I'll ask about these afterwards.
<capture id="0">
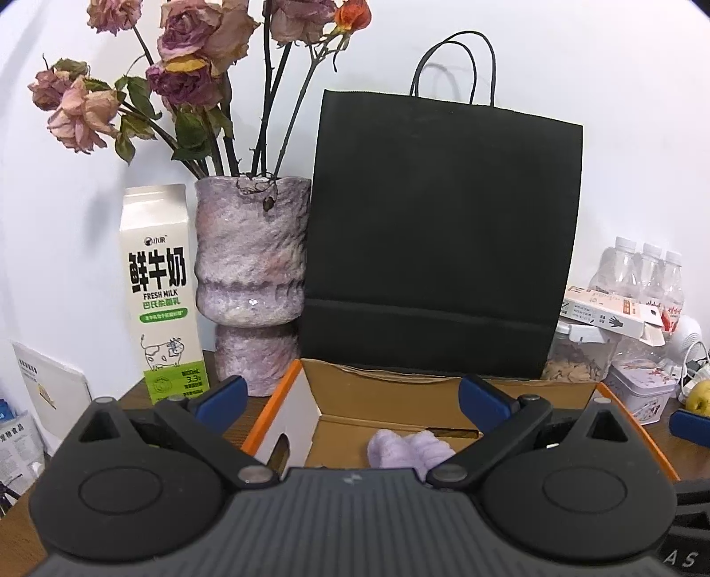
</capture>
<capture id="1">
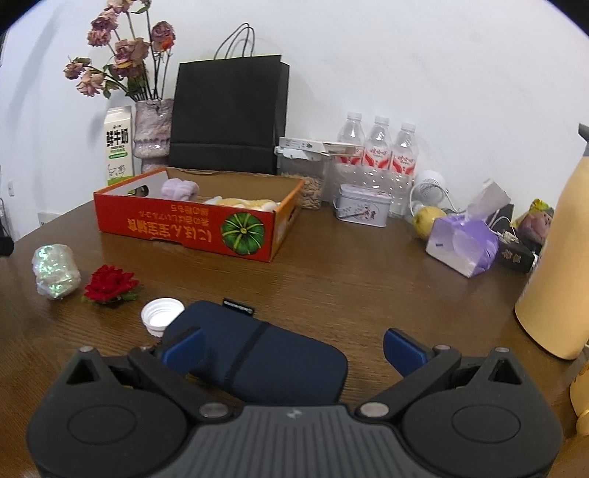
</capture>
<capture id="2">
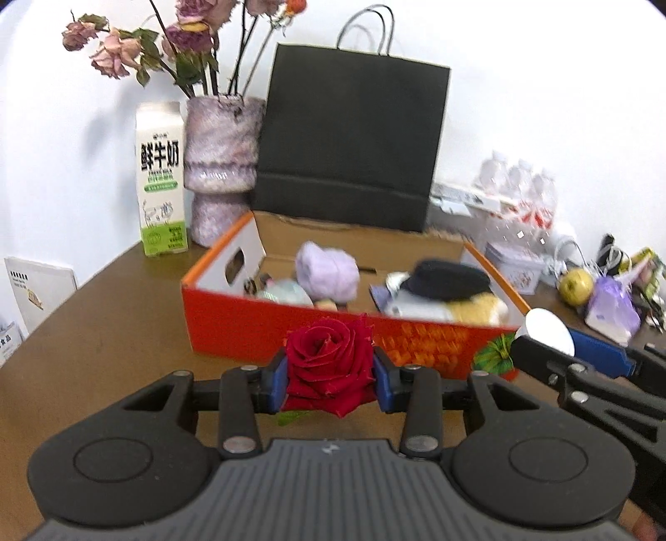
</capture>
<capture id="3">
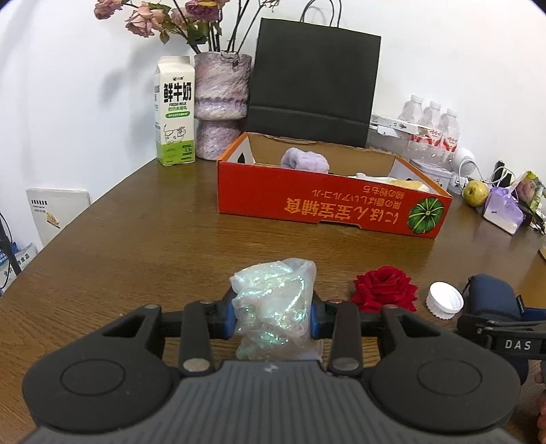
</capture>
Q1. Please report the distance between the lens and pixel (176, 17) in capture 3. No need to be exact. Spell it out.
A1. Three hundred seventy-five millimetres

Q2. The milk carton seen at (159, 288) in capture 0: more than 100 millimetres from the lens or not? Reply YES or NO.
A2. YES

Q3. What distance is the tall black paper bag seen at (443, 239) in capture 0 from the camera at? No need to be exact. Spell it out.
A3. Two hundred eighty-six millimetres

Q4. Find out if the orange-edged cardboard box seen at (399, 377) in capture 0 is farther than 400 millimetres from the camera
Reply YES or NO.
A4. NO

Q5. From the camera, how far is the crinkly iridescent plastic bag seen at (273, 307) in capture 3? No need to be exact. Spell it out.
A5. One hundred ten millimetres

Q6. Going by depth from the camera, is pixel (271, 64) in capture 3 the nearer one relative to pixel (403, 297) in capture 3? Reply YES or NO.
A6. NO

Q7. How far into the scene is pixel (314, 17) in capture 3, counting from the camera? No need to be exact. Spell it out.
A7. Four hundred fifty-seven millimetres

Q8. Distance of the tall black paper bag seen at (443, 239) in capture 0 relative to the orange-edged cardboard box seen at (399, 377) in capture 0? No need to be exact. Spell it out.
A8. One hundred thirty-four millimetres

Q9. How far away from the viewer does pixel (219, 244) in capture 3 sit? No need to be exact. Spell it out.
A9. Two hundred seventy-five millimetres

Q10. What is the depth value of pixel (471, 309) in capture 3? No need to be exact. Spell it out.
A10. One hundred ninety-seven millimetres

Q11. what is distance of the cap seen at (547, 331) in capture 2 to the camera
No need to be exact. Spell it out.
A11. One hundred forty-eight millimetres

